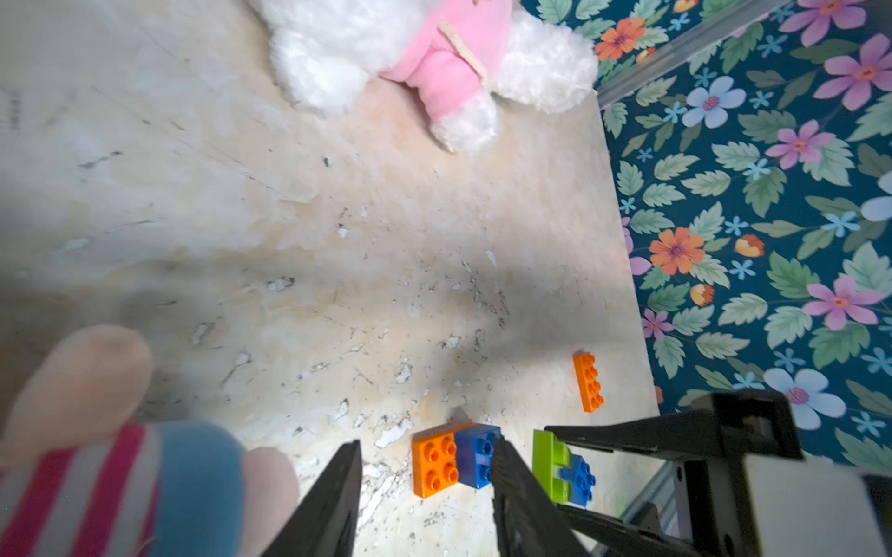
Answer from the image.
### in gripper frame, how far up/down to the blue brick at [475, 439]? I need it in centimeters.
It's 10 centimeters down.

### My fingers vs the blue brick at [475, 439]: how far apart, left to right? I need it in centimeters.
My estimate is 3 centimeters to the right.

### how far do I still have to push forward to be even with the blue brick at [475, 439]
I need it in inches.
Around 3 inches to go.

